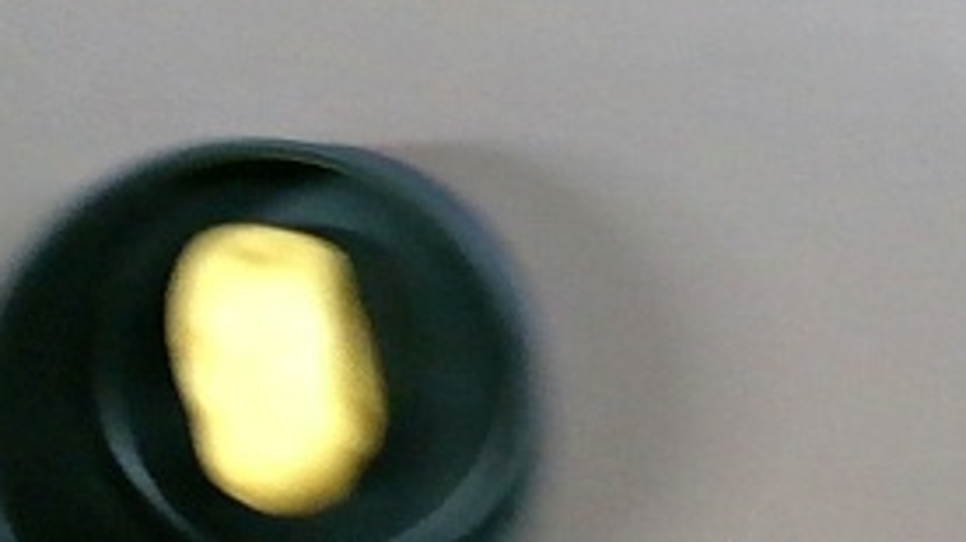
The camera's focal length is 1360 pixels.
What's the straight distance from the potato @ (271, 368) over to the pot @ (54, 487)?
It comes to 7.7 centimeters.
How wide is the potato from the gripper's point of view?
Maybe 6.3 centimeters.
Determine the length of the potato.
It measures roughly 9.8 centimeters.
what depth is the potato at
Around 42.1 centimeters.
